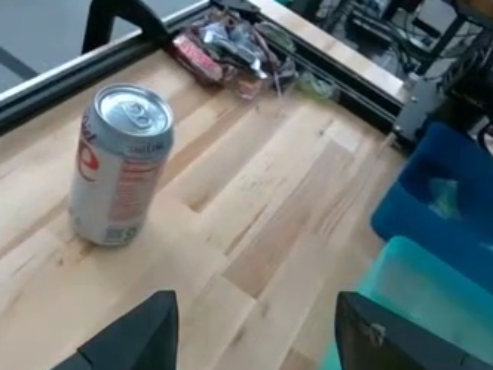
[request] Across and up/down, how far is the can at pixel (123, 146) from where the TCP is pointing? (in mm) Digits only. Positive means right and down.
[reply] -74, 0
[request] how far till the fingertips are even with the can at pixel (123, 146)
(in mm) Digits only.
[reply] 224
